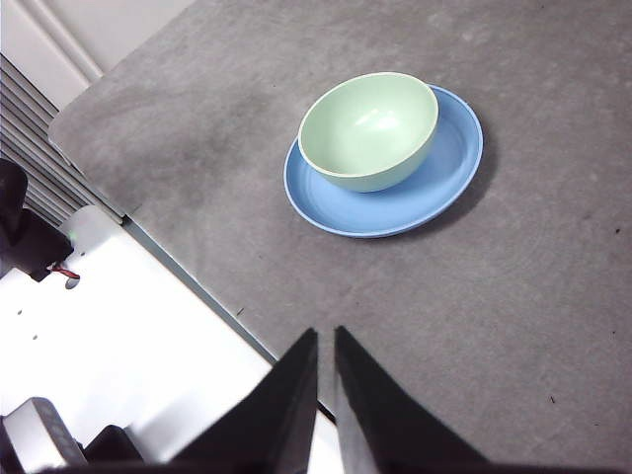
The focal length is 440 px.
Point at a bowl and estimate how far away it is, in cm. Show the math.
Position in the image: (367, 132)
Opposite edges: (327, 179), (416, 78)
Apparent size = √((416 - 327)² + (179 - 78)²) = 135 px
Physical size ≈ 13.4 cm
Distance from the camera = focal length · physical size / apparent size = 440 · 13.4 / 135 = 43.7 cm
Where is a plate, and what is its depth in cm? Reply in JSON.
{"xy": [391, 211], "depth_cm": 42.2}
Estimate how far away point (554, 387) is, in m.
0.311
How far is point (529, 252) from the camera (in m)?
0.367
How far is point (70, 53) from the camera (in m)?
1.285
